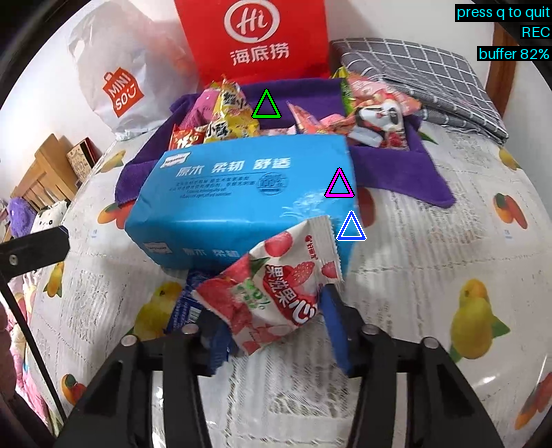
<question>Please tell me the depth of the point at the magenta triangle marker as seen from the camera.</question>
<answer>Its depth is about 11.0 centimeters.</answer>
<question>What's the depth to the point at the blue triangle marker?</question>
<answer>It's about 9.8 centimeters away.</answer>
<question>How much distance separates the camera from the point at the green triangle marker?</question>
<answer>Close to 29.4 centimeters.</answer>
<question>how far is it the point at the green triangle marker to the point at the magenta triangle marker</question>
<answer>approx 26.5 centimeters</answer>
